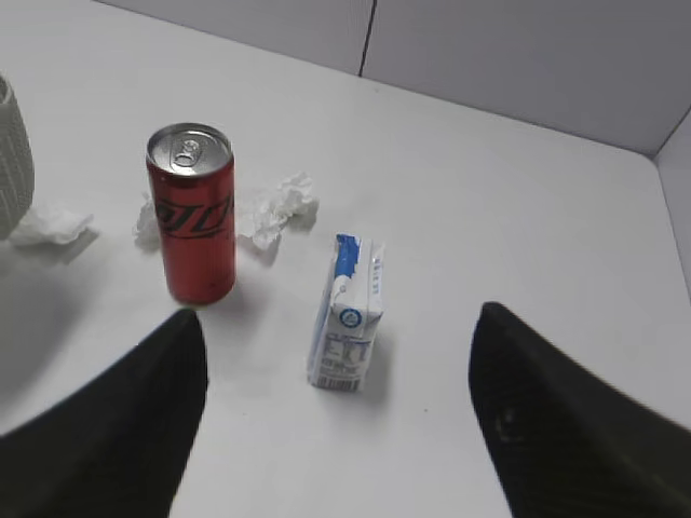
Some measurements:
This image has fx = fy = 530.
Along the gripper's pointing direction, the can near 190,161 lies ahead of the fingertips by 0.227 meters.
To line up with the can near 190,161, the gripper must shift left.
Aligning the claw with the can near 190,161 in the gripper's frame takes 0.091 meters left and 0.020 meters down.
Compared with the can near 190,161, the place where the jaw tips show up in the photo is lower.
